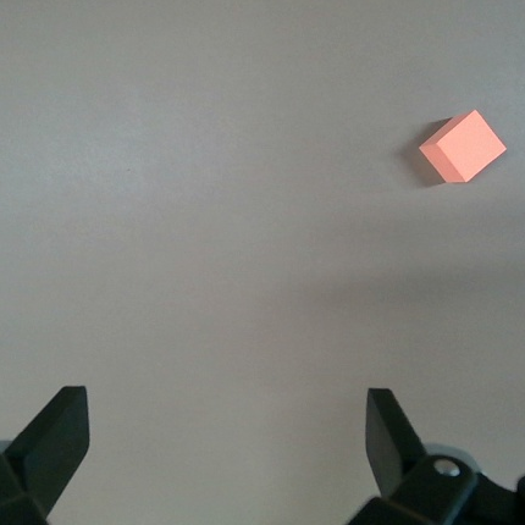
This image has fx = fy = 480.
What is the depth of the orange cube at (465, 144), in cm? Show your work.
Real size ≈ 7.7 cm
Endpoints: (436, 169), (488, 126)
Apparent size = √((488 - 436)² + (169 - 126)²) = 67 px
Depth = focal length · real size / apparent size = 480 · 7.7 / 67 = 55.2 cm
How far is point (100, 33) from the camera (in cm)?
60.4
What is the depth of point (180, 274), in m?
0.64
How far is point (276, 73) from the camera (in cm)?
60.6
